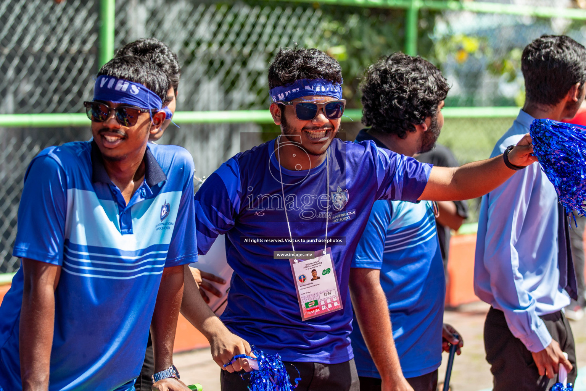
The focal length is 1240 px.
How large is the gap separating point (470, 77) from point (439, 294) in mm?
8623

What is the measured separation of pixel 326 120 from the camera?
4.72 m

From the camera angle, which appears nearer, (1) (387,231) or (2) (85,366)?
(2) (85,366)

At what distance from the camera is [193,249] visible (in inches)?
180

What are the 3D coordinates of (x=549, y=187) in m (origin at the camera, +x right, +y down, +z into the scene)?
(1.20, -0.04, 5.79)

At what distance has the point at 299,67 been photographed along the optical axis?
4.70 m

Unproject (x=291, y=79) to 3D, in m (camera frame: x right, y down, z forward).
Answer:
(-0.01, -0.44, 4.72)

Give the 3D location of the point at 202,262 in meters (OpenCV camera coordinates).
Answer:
(-0.40, 0.29, 5.41)

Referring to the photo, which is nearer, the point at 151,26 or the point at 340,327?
the point at 340,327

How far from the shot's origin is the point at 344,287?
485cm

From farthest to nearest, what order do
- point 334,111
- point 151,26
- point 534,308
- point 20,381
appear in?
point 151,26
point 534,308
point 334,111
point 20,381

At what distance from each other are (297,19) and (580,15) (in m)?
4.34

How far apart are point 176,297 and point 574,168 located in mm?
1548

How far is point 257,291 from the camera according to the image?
183 inches

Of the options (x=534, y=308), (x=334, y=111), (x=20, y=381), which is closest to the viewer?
(x=20, y=381)

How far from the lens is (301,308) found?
15.1ft

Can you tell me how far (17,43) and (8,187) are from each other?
1.21 meters

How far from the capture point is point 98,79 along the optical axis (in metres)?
4.31

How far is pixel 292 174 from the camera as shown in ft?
15.5

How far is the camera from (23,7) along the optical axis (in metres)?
10.3

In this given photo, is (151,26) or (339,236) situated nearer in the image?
(339,236)

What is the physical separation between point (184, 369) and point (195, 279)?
4.21 metres

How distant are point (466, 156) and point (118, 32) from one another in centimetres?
877
